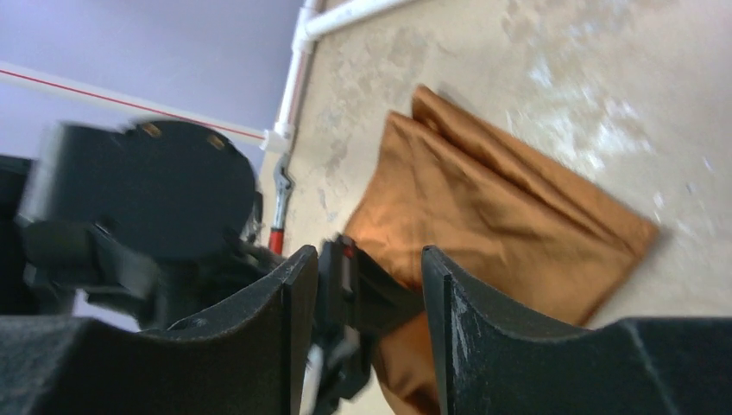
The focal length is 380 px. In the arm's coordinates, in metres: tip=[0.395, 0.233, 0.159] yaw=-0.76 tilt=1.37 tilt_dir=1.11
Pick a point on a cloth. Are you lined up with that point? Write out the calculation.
Cloth: pixel (471, 194)
Going straight down, the gripper lands at: (564, 280)
Offset right in the picture ~ -0.060 m
Offset up in the picture ~ 0.074 m
Picture right, in the arm's axes = (cos(yaw), sin(yaw)) = (cos(-0.76), sin(-0.76)) = (0.725, -0.689)
Picture up, in the arm's axes = (-sin(yaw), cos(yaw)) = (0.689, 0.725)
Move = offset right * picture right + offset up * picture up = -0.060 * (0.725, -0.689) + 0.074 * (0.689, 0.725) = (0.007, 0.095) m
Target = tip + move = (0.395, 0.233) + (0.007, 0.095) = (0.402, 0.328) m
Distance to move = sqrt(0.007**2 + 0.095**2) = 0.095 m
Lined up (within 0.02 m)? 0.095 >= 0.02, so no
